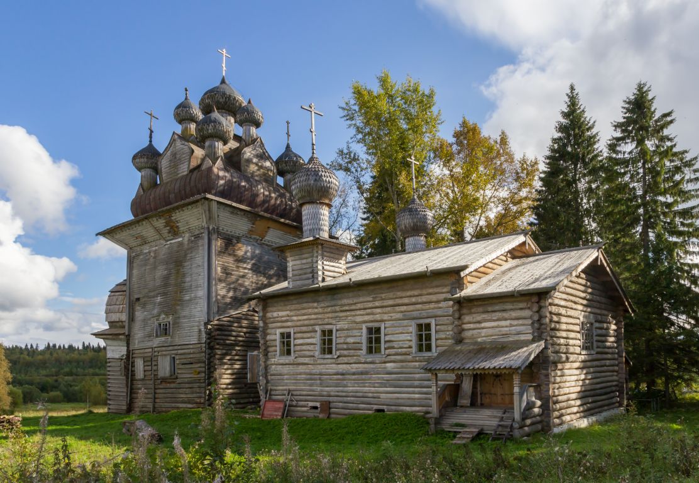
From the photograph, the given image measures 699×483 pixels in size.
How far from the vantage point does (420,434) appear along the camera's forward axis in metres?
14.8

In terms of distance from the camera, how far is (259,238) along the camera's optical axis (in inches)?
1041

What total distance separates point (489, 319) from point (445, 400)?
7.92 ft

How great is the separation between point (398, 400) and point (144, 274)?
14714 millimetres

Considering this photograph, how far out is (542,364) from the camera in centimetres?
1464

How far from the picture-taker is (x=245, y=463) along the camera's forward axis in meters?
7.52

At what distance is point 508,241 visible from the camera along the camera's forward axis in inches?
749

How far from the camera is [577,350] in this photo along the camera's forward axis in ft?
54.6

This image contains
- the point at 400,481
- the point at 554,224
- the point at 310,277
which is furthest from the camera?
the point at 554,224

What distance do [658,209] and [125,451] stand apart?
23779mm

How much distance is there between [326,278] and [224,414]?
12492 mm

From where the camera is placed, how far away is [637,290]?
74.4ft

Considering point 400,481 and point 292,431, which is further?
point 292,431

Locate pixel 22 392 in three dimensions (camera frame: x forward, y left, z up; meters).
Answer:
(48.59, 27.03, -12.46)

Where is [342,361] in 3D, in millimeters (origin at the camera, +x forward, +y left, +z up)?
(18391, 207, -3771)

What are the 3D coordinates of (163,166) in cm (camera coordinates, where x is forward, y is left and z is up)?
(2758, 876, 353)

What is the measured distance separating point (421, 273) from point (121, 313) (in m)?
18.0

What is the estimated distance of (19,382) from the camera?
60.1m

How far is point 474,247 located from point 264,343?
7.95 meters

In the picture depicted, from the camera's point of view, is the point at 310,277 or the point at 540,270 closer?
the point at 540,270

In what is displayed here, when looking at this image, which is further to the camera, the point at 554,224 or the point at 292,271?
the point at 554,224

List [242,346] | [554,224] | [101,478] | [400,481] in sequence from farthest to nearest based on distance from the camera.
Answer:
1. [554,224]
2. [242,346]
3. [101,478]
4. [400,481]

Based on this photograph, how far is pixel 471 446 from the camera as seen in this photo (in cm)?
1273
